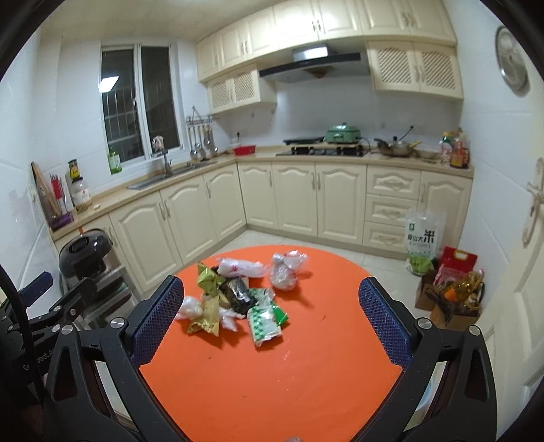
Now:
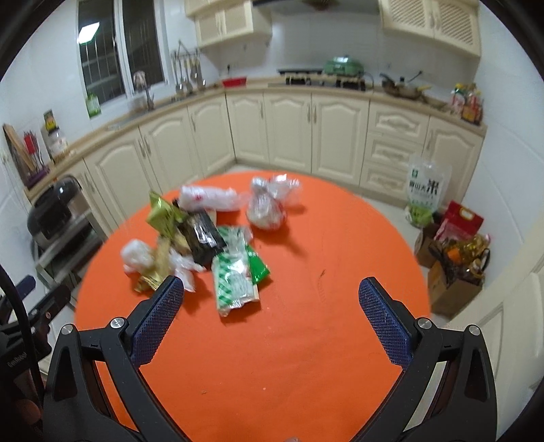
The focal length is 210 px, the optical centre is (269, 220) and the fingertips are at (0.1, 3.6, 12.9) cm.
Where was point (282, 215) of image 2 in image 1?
[295, 279]
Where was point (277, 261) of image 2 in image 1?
[293, 311]
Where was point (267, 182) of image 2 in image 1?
[284, 256]
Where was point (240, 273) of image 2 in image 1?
[268, 319]
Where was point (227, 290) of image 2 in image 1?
[260, 329]
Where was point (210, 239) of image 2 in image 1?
[245, 297]
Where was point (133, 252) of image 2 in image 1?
[188, 305]
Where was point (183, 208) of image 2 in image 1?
[222, 275]
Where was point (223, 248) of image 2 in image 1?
[255, 303]
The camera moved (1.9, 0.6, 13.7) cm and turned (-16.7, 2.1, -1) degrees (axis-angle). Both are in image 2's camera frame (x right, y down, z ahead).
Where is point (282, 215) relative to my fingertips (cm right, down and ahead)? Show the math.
Match in image 1: (295, 279)
Lens distortion: small
With the camera's turn undone = (295, 279) rotated by (16.7, -2.1, 1) degrees = (286, 217)
Shift in x = 286 - 282 = 4 px, too small to triangulate
Depth ≈ 30.6 cm
Right of the camera = (x - centre x) * depth / focal length = (282 - 269) * 30.6 / 210 = 1.9 cm
Down from the camera = (y - centre y) * depth / focal length = (215 - 220) * 30.6 / 210 = -0.7 cm
From the fingertips = (right, down, depth) - fingertips = (1.9, -0.7, 30.6) - (0.1, 3.6, 12.9) = (1.8, -4.3, 17.7) cm
Between the fingers? no
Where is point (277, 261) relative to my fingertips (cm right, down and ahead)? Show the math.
Match in image 1: (293, 311)
Lens distortion: too large to triangulate
Depth ≈ 28.1 cm
Right of the camera ≈ 1.1 cm
Down from the camera ≈ 5.7 cm
From the fingertips = (right, down, depth) - fingertips = (1.1, 5.7, 28.1) - (0.1, 3.6, 12.9) = (1.0, 2.1, 15.2) cm
Between the fingers? no
